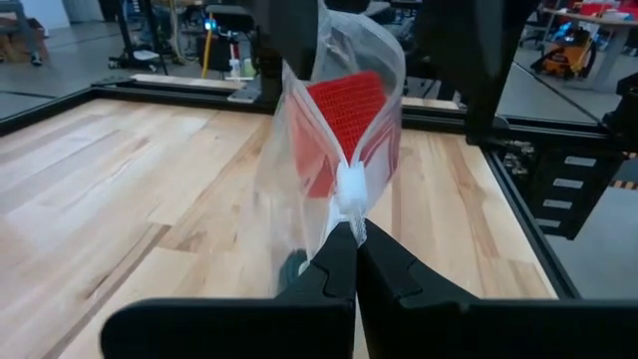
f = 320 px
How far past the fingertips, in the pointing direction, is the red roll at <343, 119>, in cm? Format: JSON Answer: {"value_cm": 3.3}
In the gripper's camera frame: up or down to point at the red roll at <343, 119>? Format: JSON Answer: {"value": "up"}
